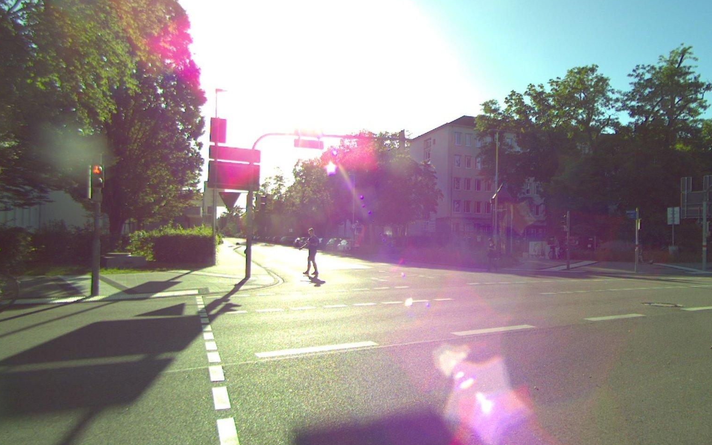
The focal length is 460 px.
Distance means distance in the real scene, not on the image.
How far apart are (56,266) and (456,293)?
1375cm

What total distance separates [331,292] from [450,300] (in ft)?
10.7

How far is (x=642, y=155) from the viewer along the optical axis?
1486 inches

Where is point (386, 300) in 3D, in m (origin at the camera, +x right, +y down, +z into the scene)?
(0.65, 1.61, 9.89)

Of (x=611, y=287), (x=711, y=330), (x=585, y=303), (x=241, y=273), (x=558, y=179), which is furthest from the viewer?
(x=558, y=179)

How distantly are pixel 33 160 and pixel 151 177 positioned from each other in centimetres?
1049

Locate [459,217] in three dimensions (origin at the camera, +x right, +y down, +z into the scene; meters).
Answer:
(15.33, -0.71, 67.15)

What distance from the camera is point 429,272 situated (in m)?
17.6

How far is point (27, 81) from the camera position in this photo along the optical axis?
35.5 feet

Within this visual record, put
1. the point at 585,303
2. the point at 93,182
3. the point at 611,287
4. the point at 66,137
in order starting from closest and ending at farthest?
the point at 585,303 → the point at 93,182 → the point at 611,287 → the point at 66,137

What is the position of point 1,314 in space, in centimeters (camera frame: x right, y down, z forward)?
(-589, 147, 792)

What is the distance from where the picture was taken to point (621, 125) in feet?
130

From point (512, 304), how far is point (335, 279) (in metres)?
6.78

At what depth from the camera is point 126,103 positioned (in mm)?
23134

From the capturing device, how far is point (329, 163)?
6849 centimetres

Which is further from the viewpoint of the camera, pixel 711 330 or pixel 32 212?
pixel 32 212

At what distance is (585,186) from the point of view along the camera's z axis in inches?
1536

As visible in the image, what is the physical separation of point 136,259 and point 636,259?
3105cm

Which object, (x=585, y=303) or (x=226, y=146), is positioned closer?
(x=585, y=303)

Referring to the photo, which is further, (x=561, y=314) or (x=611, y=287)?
(x=611, y=287)

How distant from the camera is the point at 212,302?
30.9 ft

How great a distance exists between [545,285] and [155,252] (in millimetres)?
17767

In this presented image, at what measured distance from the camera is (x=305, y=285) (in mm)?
12843
